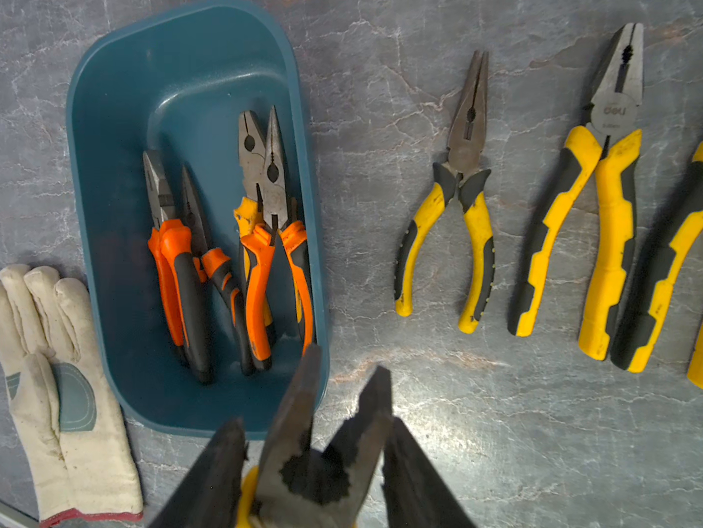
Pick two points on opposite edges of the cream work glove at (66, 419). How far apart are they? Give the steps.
Physical size: about 24.7 cm
Edges: (20, 264), (97, 519)
Apparent size = sqrt((97 - 20)^2 + (519 - 264)^2) = 266 px
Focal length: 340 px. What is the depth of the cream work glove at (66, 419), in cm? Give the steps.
Distance = focal length * physical size / apparent size = 340 * 24.7 / 266 = 31.6 cm
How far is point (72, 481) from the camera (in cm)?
33.7
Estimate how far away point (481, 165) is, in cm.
21.8
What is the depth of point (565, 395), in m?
0.217
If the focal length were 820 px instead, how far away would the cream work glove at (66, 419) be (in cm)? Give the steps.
Distance = focal length * physical size / apparent size = 820 * 24.7 / 266 = 76.1 cm
